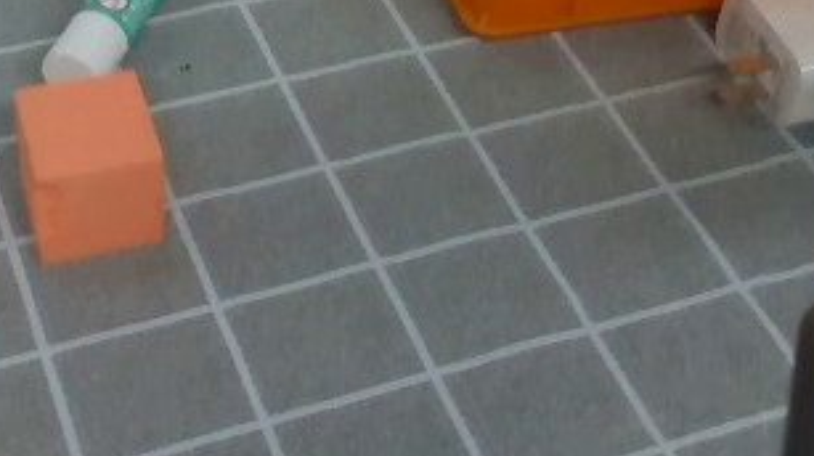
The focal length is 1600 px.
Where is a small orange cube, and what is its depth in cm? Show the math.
Location: (94, 176)
Edges: (78, 82), (105, 252)
Apparent span = √((105 - 78)² + (252 - 82)²) = 172 px
Real span ≈ 5.0 cm
Distance = focal length × real span / apparent span = 1600 × 5.0 / 172 = 46.5 cm
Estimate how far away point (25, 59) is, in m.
0.527
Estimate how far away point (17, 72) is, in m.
0.521
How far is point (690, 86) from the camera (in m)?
0.537
